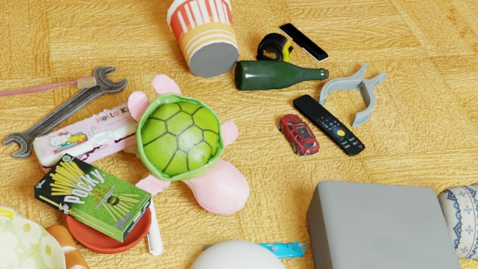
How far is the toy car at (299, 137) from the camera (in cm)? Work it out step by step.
Edge pixels: (285, 115), (311, 154)
Actual span ≈ 8.1 cm
Span in the image = √((311 - 285)² + (154 - 115)²) = 47 px
Focal length ≈ 690 px
Distance from the camera = focal length · actual span / span in the image = 690 · 8.1 / 47 = 118.9 cm
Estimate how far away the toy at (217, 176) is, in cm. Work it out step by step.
Edge pixels: (132, 92), (240, 209)
Actual span ≈ 23.9 cm
Span in the image = √((240 - 132)² + (209 - 92)²) = 159 px
Distance from the camera = focal length · actual span / span in the image = 690 · 23.9 / 159 = 103.7 cm
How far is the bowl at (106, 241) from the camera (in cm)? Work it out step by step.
Edge pixels: (66, 227), (151, 219)
Actual span ≈ 12.3 cm
Span in the image = √((151 - 66)² + (227 - 219)²) = 85 px
Distance from the camera = focal length · actual span / span in the image = 690 · 12.3 / 85 = 99.8 cm
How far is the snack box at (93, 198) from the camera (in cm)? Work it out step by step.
Edge pixels: (47, 172), (139, 219)
Actual span ≈ 14.8 cm
Span in the image = √((139 - 47)² + (219 - 172)²) = 103 px
Distance from the camera = focal length · actual span / span in the image = 690 · 14.8 / 103 = 99.1 cm
